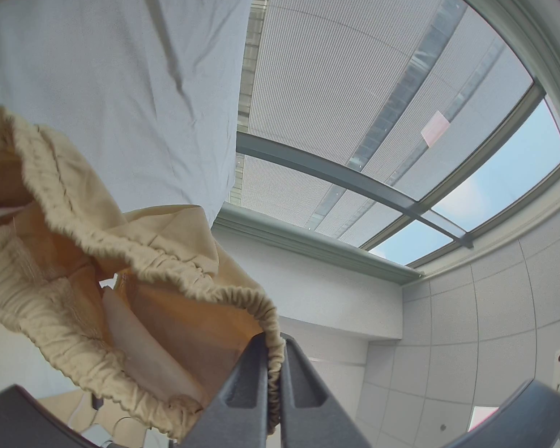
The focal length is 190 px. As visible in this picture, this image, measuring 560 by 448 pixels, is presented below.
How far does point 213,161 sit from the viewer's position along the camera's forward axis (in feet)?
3.06

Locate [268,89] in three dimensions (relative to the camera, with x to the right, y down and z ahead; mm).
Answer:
(-60, -840, 1029)

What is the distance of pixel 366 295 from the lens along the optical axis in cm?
219.5

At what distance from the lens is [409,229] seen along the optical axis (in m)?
1.73

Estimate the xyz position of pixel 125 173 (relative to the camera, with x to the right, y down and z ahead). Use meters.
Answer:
(-0.373, -0.130, 0.365)

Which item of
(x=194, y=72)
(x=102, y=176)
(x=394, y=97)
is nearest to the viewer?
(x=102, y=176)

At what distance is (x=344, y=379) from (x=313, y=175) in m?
2.89

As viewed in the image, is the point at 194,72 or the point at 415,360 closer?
the point at 194,72

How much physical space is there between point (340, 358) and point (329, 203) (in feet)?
7.69

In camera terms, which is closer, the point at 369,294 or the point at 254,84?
the point at 254,84

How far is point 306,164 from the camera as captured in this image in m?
1.35

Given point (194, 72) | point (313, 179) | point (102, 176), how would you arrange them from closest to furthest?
point (102, 176) < point (194, 72) < point (313, 179)

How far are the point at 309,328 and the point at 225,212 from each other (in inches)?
72.94

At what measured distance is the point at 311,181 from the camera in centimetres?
148.0

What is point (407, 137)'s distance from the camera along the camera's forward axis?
3.519 ft

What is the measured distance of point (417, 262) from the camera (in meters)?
2.16

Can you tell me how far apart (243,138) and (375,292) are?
2.36 metres

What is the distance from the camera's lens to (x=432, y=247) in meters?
1.88

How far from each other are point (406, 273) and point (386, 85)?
2162 millimetres

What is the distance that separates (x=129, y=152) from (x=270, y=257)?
1862 mm

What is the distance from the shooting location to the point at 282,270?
2.08 metres

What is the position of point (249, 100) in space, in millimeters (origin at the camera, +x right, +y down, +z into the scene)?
(-190, -819, 1105)
